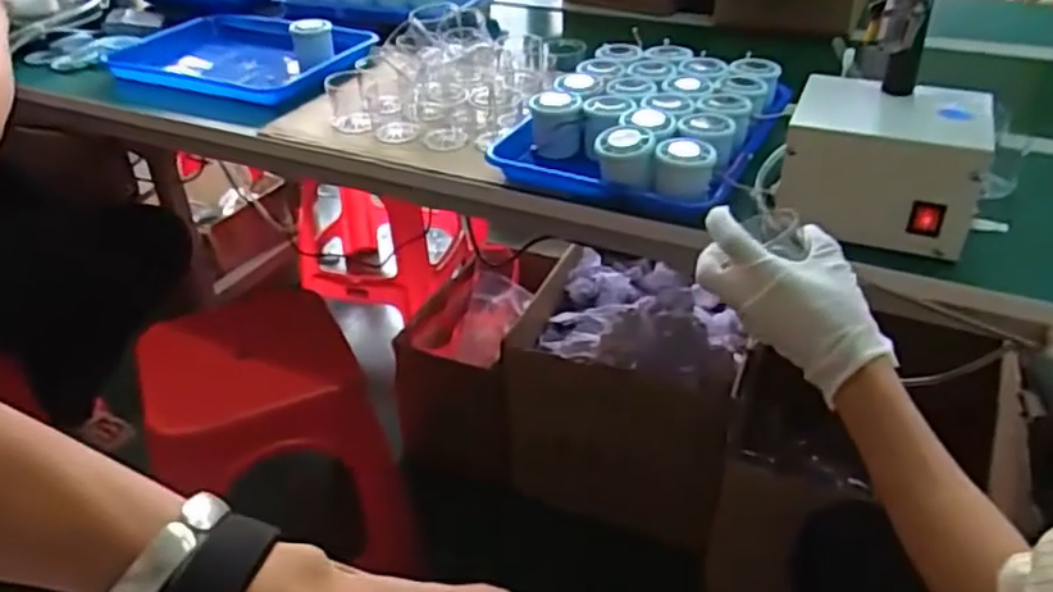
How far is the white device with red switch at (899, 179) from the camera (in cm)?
72.6
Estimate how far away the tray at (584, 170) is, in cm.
87.1
